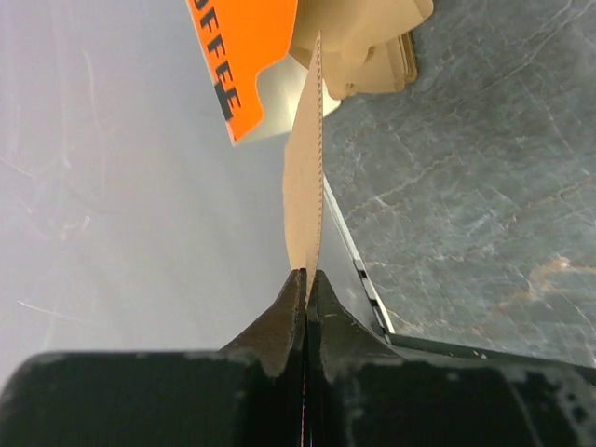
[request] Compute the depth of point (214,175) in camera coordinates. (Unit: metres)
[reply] Its depth is about 0.337 m.
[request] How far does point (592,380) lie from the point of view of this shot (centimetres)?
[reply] About 21.4 cm.
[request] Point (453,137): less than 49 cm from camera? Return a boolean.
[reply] True
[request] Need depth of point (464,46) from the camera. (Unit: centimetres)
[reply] Close to 19.1 cm.
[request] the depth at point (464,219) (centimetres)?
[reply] 23.2 cm.
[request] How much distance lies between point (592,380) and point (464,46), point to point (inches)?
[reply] Close to 7.6 in.
